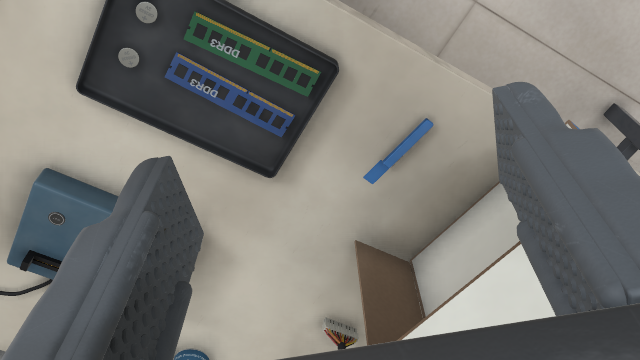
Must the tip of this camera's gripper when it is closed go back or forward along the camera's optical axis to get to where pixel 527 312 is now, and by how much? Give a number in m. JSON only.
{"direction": "forward", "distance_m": 0.256}

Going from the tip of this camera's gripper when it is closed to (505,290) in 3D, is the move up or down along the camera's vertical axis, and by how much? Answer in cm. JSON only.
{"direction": "down", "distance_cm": 8.4}

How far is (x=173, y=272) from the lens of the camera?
5.46 inches

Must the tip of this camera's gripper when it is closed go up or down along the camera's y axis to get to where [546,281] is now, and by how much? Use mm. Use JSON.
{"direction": "down", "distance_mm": 25}

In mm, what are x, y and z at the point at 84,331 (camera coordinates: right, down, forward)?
(-41, 27, 98)

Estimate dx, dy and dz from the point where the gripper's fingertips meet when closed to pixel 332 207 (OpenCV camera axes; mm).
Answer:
(10, 36, 499)

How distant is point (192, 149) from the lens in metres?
0.606

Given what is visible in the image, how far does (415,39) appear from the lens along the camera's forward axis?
1.347m

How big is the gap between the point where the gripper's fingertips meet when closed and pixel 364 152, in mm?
463

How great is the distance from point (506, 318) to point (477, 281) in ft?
0.132

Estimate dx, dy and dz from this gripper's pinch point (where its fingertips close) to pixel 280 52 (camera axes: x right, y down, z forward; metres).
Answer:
(-0.043, -0.121, 0.389)

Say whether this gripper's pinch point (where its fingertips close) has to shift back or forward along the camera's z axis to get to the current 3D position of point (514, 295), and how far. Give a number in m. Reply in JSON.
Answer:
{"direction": "forward", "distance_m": 0.250}

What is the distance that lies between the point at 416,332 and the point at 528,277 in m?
0.095

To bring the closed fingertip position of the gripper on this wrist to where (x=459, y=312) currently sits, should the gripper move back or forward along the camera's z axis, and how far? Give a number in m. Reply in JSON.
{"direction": "forward", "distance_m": 0.263}

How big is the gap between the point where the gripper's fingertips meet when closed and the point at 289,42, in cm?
41.1

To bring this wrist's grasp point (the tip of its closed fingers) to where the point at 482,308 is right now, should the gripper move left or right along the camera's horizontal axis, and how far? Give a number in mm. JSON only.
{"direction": "right", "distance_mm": 116}

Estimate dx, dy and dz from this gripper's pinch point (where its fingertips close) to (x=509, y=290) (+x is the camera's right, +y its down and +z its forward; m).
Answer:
(0.133, 0.084, 0.249)

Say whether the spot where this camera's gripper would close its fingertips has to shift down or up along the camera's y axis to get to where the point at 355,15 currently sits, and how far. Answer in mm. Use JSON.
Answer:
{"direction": "up", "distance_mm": 155}

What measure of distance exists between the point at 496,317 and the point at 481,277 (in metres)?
0.038

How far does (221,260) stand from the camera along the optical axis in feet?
2.271
